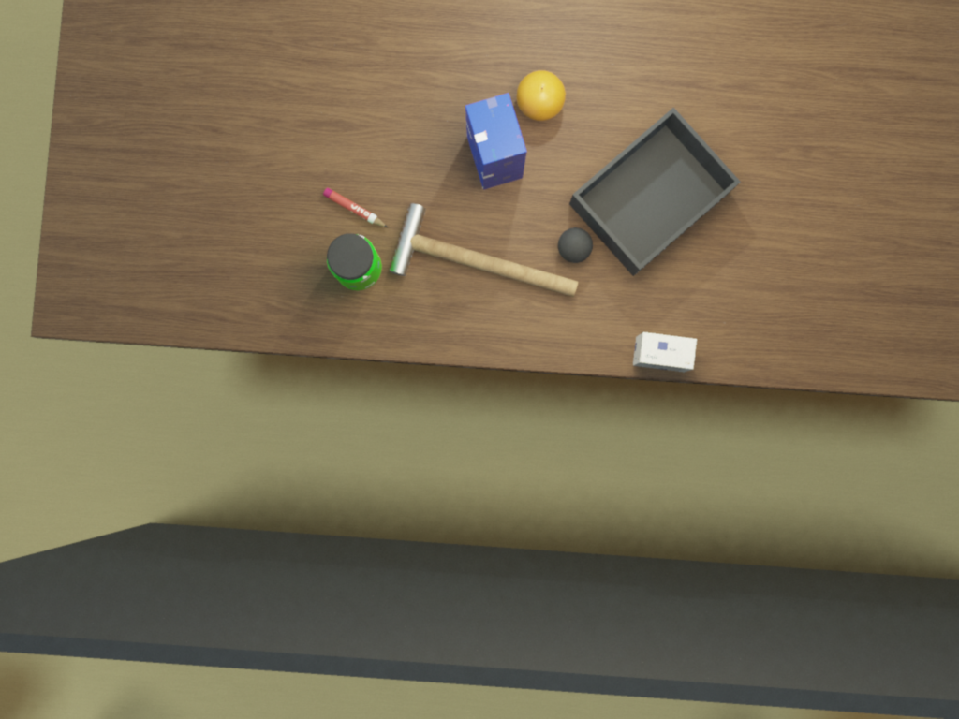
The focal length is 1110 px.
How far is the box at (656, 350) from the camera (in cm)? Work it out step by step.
True size: about 8.7 cm
Edges: (635, 348), (694, 356)
Size in pixels = sqrt((694 - 635)^2 + (356 - 348)^2) = 60 px
Depth = focal length * true size / size in pixels = 1110 * 8.7 / 60 = 160.9 cm
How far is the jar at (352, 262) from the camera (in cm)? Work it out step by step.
True size: about 7.0 cm
Edges: (334, 275), (374, 248)
Size in pixels = sqrt((374 - 334)^2 + (275 - 248)^2) = 48 px
Depth = focal length * true size / size in pixels = 1110 * 7.0 / 48 = 161.9 cm
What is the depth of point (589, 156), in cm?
175.0
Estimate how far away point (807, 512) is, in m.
2.47
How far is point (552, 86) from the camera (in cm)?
168.9
